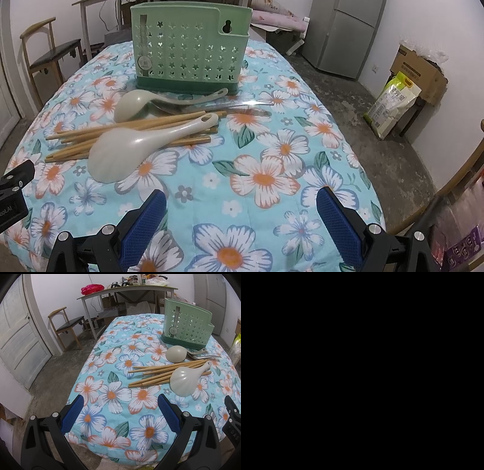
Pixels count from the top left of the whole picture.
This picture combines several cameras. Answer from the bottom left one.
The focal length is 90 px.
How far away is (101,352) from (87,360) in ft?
0.162

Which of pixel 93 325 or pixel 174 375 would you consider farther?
pixel 93 325

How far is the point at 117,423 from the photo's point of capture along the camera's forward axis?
0.140 m

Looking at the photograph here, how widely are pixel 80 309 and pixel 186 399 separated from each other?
207.8 centimetres

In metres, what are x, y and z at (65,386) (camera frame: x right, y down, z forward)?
(-0.590, 0.175, 0.851)

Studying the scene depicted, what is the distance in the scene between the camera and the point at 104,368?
224mm

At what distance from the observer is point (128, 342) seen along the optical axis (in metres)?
0.274

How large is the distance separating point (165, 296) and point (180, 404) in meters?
1.650

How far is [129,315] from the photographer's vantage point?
122.1 cm

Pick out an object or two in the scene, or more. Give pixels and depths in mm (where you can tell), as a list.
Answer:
- cluttered desk (128, 290)
- metal spoon (202, 357)
- door (19, 334)
- wooden chair (66, 325): 1034 mm
- green perforated utensil holder (186, 332): 208 mm
- pale rice spoon (186, 378): 154 mm

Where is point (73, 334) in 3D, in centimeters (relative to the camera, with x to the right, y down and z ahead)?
(-64.5, -48.6, 107.8)

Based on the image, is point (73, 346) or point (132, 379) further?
point (73, 346)

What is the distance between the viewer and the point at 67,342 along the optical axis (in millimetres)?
1370

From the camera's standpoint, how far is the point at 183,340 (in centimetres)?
23.1

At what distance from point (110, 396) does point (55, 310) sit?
1.616 meters

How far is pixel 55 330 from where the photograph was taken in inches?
39.72

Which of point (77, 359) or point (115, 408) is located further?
point (77, 359)

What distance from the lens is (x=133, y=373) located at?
0.202 metres
